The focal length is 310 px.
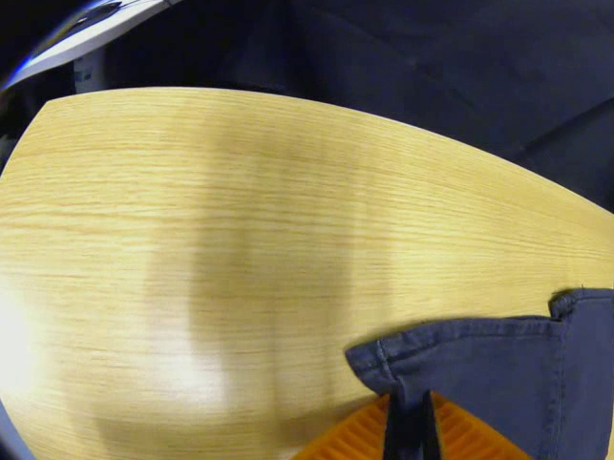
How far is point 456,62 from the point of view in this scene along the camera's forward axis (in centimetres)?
43.9

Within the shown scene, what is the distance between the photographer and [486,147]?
0.553 meters

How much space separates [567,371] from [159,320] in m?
0.288

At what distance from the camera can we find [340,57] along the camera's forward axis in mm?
544

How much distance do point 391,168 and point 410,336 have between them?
0.107 metres

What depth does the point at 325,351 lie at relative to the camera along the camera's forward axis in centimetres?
12.6

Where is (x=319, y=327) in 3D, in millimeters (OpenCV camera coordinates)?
(4, 49, 130)

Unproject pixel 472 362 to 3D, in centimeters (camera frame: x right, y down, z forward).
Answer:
(8.7, 8.3, 13.4)

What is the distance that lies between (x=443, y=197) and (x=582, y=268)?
0.656 ft

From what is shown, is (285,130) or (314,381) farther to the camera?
(285,130)

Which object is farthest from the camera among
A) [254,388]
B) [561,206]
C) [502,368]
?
[561,206]

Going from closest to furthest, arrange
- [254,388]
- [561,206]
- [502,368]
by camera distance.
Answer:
[254,388], [502,368], [561,206]

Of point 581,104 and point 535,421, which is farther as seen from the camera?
point 581,104

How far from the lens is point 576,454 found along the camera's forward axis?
12.4 cm

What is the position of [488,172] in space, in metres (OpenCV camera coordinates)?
(0.132, -0.056, 0.200)

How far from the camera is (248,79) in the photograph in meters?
0.687

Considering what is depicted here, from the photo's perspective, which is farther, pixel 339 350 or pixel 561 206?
pixel 561 206

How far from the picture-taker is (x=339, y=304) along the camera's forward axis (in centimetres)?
13.6

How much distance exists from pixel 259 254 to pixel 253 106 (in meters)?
0.094

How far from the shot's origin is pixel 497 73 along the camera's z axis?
416 mm

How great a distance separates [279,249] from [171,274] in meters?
0.050

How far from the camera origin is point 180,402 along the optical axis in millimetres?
102

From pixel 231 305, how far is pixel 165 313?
0.098ft
